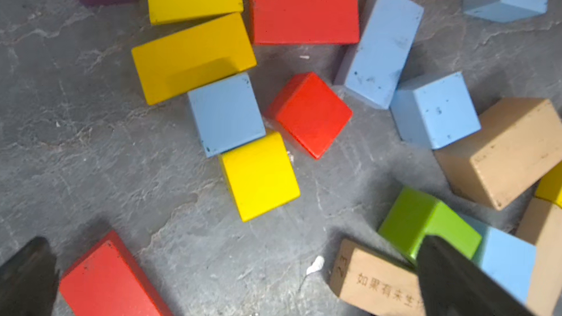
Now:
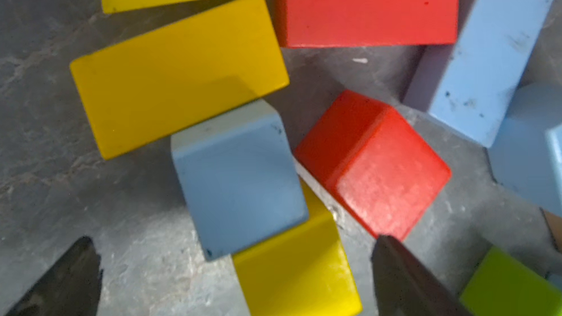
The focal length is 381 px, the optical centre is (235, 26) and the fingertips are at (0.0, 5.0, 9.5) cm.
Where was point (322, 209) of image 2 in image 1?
[275, 133]
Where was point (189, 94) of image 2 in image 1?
[198, 68]
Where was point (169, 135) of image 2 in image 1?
[187, 92]
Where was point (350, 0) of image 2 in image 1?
[291, 16]
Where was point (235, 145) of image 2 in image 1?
[223, 92]
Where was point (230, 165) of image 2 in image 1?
[221, 104]
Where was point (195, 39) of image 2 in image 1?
[201, 37]
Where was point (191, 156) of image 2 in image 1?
[199, 97]
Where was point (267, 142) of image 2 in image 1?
[241, 90]
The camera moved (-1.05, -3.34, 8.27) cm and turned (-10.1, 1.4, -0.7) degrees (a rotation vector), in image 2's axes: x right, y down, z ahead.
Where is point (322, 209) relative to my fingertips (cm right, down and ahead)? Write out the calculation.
Match in image 1: (275, 133)
Lens distortion: small
Corrected for the turn = (275, 133) rotated by (10.1, -1.4, 0.7) degrees = (264, 64)
Disparity in y = 64 - 209 = -145 px
Pixels from centre = 64 - 26 = 38 px
Depth = (focal length · move down - pixels from centre · move ahead) / disparity = (381 · (-3.34) - 38 · 8.27) / (-145) = (-1272.54 - 314.26) / (-145) = -1586.8 / (-145) = 10.9 cm
Right of the camera ≈ 2.5 cm
Down from the camera ≈ 4.9 cm
From the fingertips = (right, down, depth) - fingertips = (2.5, 4.9, 10.9) - (0.0, 5.0, 9.5) = (2.5, -0.1, 1.4) cm
Between the fingers? maybe
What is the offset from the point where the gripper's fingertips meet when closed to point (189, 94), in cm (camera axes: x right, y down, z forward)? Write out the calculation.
Match in image 1: (198, 68)
Lens distortion: small
Corrected for the turn = (198, 68) rotated by (10.1, -1.4, 0.7) degrees = (189, 0)
Disparity in y = 0 - 94 = -94 px
Pixels from centre = 0 - 26 = -26 px
Depth = (focal length · move down - pixels from centre · move ahead) / disparity = (381 · (-3.34) - (-26) · 8.27) / (-94) = (-1272.54 - (-215.02)) / (-94) = -1057.52 / (-94) = 11.3 cm
Right of the camera = (x - centre x) · depth / focal length = (189 - 235) · 11.3 / 381 = -1.4 cm
Down from the camera = (y - centre y) · depth / focal length = (94 - 26) · 11.3 / 381 = 2.0 cm
From the fingertips = (right, down, depth) - fingertips = (-1.4, 2.0, 11.3) - (0.0, 5.0, 9.5) = (-1.4, -3.0, 1.8) cm
Between the fingers? no
